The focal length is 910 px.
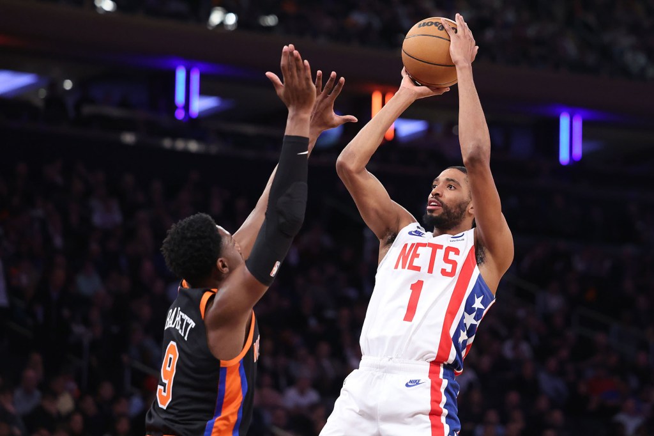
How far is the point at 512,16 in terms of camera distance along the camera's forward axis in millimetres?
19094

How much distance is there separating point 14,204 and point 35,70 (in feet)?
27.1

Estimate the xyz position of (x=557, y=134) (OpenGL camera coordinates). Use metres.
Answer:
(5.08, 1.84, -20.17)

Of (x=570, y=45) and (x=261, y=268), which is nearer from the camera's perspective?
(x=261, y=268)

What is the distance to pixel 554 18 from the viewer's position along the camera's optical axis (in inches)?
786

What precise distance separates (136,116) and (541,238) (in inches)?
312

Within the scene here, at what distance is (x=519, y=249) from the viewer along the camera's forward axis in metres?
17.3

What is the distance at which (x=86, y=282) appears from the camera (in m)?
11.5

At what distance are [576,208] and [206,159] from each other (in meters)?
7.65

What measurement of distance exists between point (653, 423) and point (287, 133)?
11821mm

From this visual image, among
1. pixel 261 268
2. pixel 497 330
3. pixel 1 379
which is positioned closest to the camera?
pixel 261 268

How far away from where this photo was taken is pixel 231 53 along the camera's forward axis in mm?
15992

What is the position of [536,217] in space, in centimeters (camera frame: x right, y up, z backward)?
(406, 1, -1769)

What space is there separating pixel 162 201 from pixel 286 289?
2.29 meters

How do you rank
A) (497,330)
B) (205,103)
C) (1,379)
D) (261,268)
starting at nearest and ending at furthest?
(261,268) → (1,379) → (497,330) → (205,103)

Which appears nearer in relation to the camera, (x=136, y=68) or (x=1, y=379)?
(x=1, y=379)

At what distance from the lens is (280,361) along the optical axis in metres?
11.5

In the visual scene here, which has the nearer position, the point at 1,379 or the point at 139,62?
the point at 1,379

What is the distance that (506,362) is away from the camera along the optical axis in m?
13.6

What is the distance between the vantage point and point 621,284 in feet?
55.2

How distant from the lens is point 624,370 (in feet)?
48.4

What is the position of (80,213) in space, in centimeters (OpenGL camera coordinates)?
(-342, 7, -1270)

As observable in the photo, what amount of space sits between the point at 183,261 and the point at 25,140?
11969mm
